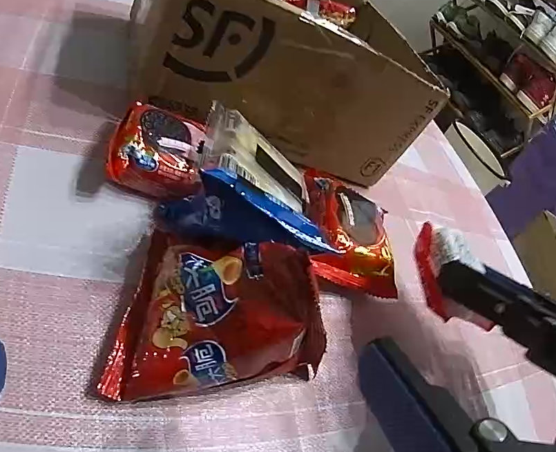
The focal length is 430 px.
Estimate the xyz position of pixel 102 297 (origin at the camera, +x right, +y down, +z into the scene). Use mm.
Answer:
(-82, 35, 189)

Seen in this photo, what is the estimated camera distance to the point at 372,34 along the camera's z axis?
36.5cm

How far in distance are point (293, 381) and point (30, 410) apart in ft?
0.434

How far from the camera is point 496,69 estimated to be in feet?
5.398

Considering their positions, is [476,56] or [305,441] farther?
[476,56]

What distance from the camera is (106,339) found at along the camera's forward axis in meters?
0.178

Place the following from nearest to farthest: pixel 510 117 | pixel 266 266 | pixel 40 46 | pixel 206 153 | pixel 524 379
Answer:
pixel 266 266, pixel 206 153, pixel 40 46, pixel 524 379, pixel 510 117

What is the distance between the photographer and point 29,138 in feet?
0.721

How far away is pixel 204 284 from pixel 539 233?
157.9 cm

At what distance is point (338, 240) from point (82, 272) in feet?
0.483

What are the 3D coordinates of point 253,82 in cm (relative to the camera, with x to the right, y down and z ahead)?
(-1.3, -9.0, 25.9)

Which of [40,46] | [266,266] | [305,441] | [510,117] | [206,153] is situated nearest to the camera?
[266,266]

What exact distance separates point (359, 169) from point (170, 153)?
168 mm

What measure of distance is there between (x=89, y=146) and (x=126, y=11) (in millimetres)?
217

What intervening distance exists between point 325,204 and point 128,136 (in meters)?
0.128

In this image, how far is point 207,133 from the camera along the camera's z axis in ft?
0.782

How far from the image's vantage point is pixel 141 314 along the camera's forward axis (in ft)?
0.580

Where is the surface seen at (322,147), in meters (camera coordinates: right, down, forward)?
(0.034, -0.057, 0.312)

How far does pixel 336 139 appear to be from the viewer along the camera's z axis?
30.8cm

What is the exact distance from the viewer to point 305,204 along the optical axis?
10.73 inches

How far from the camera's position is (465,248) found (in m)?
0.245

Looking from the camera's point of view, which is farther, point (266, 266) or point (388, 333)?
point (388, 333)
